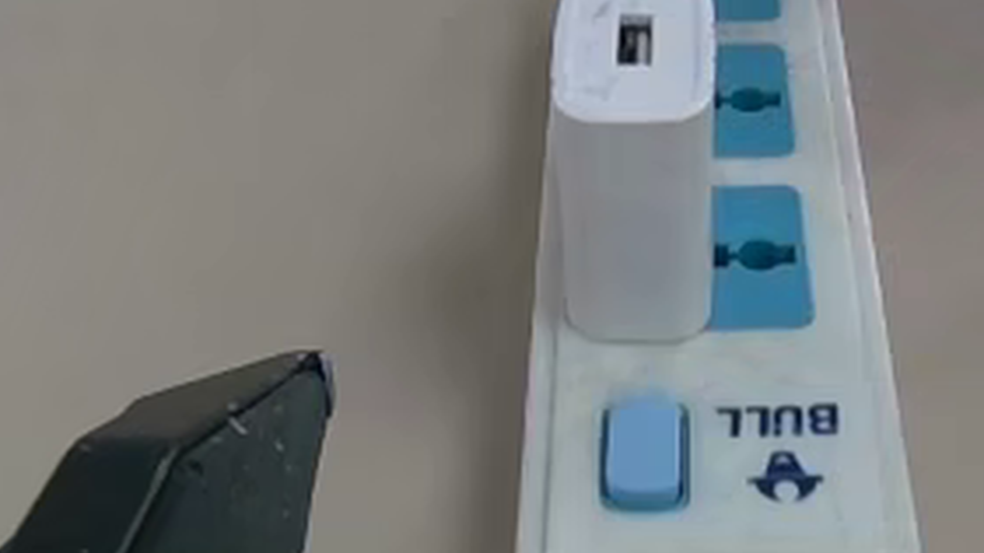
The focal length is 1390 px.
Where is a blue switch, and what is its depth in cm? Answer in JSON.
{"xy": [639, 456], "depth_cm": 20.0}
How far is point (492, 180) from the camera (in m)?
0.295
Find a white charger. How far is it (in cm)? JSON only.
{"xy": [632, 145], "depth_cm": 19.0}
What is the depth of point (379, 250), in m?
0.281
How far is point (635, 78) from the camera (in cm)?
19.3
